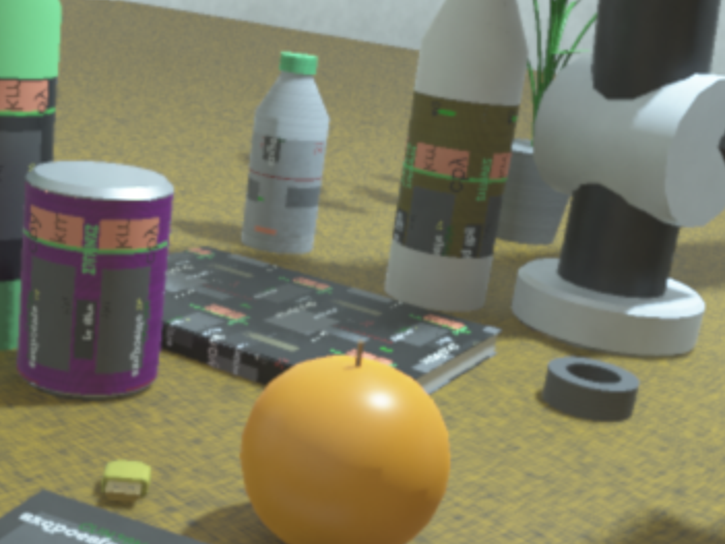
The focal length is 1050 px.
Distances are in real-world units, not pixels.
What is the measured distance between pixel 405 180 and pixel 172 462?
35.1cm

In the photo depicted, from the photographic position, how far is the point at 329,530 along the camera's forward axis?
381 mm

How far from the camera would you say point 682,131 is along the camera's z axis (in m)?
0.677

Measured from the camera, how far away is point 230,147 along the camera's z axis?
134.5cm

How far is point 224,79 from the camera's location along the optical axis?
7.152ft

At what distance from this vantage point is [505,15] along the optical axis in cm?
72.6

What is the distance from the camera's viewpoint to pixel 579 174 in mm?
735

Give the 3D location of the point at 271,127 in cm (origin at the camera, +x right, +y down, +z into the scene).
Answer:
(-7.3, -11.5, 83.9)

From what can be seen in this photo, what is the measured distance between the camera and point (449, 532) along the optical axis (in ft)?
1.469

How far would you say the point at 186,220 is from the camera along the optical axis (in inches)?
36.62

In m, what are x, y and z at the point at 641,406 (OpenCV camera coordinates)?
(0.164, 0.079, 0.632)
